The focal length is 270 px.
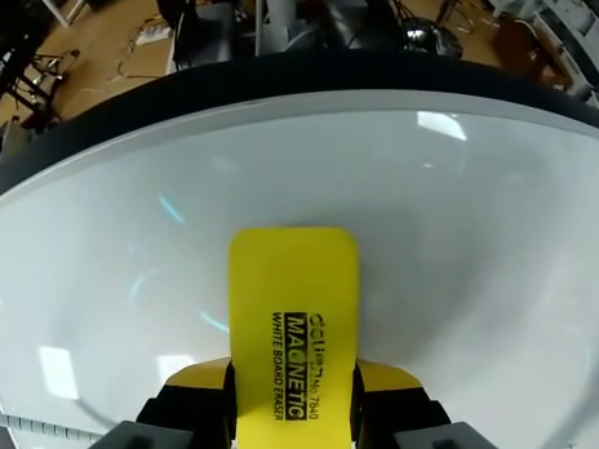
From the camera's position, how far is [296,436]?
0.080 meters

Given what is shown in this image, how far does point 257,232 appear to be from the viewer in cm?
9.4

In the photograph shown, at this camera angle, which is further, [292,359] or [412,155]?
[412,155]

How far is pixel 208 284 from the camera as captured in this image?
0.124 metres

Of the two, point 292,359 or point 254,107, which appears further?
point 254,107

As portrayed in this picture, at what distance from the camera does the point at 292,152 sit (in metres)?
0.137

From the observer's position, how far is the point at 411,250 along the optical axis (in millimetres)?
126

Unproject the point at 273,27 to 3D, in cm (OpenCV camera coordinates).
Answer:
(-8.0, -64.1, 71.1)

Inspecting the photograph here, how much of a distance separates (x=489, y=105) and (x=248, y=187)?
0.570ft

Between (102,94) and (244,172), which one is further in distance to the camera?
(102,94)

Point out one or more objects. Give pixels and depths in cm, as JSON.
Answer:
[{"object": "yellow eraser", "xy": [294, 303], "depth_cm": 9.0}]

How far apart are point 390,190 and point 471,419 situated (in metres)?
0.144

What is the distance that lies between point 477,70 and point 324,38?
78.2 cm

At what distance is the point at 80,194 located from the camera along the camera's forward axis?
0.449 feet

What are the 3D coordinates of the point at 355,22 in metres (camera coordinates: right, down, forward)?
(0.183, -0.659, 0.691)

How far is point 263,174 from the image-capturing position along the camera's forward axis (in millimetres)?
135

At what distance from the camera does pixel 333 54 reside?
0.154 m

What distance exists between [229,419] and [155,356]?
0.072 metres
